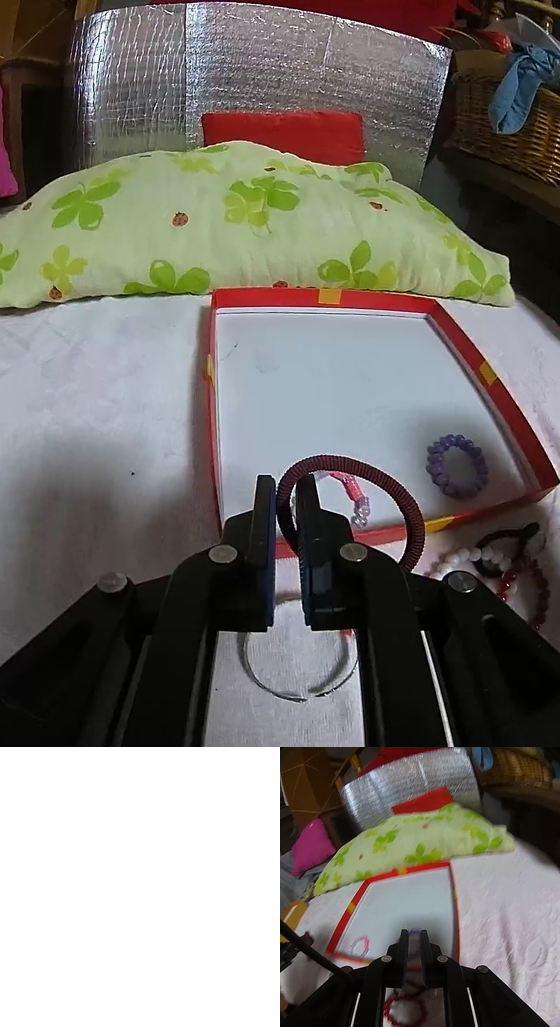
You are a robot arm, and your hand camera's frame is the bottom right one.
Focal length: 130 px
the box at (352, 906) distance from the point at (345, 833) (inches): 35.0
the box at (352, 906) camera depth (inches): 12.7
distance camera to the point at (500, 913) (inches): 8.5
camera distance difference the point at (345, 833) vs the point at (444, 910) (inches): 26.1
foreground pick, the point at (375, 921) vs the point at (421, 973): point at (421, 973)
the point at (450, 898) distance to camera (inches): 10.7
